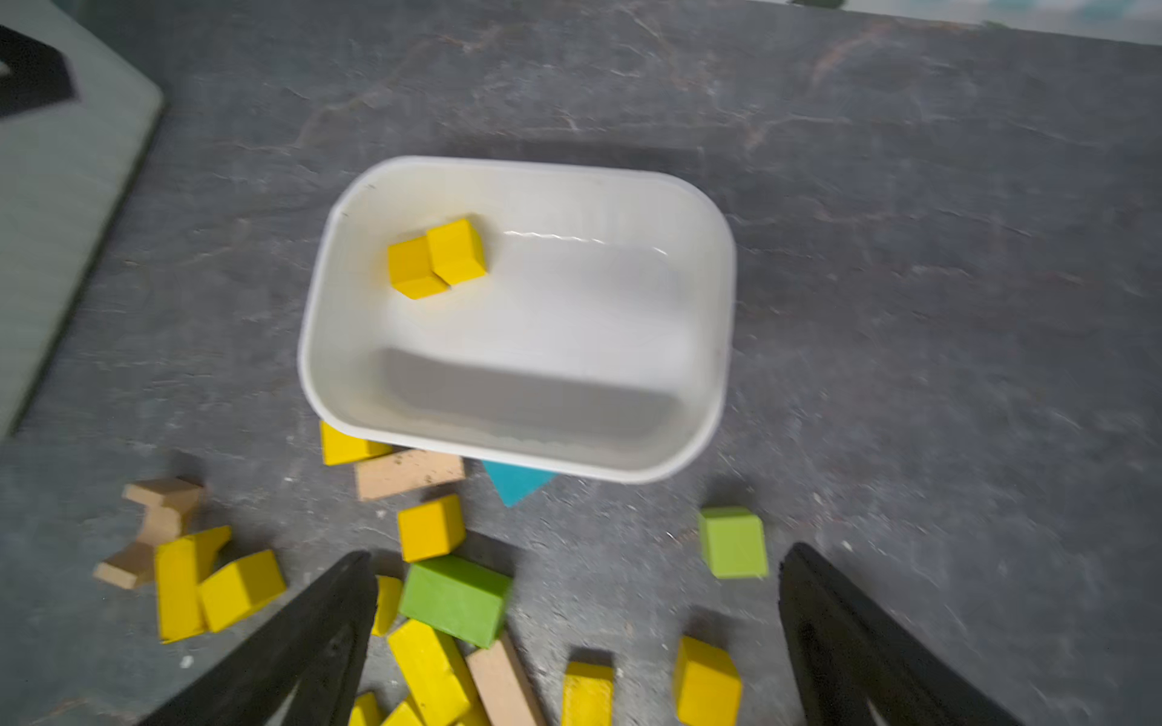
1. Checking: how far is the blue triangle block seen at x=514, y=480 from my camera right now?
28.2 cm
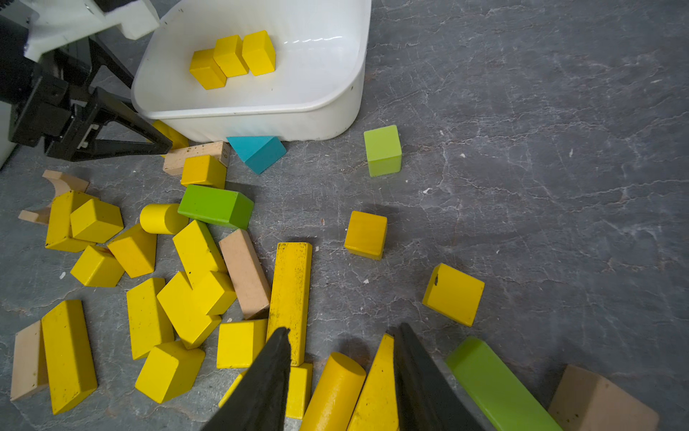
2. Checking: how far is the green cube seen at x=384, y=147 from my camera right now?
21.4 cm
